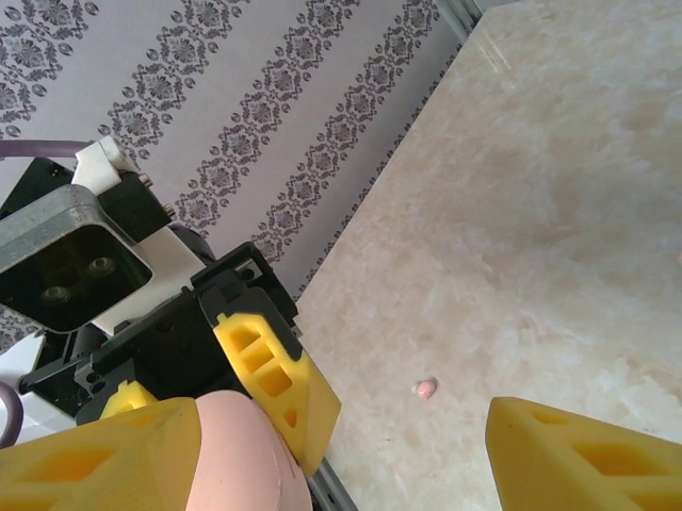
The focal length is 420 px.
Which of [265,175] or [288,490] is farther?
[265,175]

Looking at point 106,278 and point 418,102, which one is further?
point 418,102

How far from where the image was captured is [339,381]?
557 millimetres

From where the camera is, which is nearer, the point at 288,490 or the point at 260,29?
the point at 288,490

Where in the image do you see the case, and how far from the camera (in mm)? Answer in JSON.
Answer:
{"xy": [250, 458], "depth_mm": 123}

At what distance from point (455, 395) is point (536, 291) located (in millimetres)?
133

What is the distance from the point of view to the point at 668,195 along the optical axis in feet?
1.207

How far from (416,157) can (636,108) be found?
30.0 cm

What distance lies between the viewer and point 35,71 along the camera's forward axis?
0.509 meters

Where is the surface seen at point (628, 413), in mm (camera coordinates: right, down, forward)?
(221, 118, 319)

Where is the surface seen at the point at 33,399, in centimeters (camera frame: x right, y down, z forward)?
(-19.3, 8.8, 25.9)

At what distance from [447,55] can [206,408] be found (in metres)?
0.807

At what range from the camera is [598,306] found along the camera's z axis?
36.9cm

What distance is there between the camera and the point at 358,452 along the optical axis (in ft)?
1.580

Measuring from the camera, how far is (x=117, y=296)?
16.0 centimetres

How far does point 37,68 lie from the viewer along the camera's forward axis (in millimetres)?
509

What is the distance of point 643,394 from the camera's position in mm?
317

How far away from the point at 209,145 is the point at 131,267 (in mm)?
525
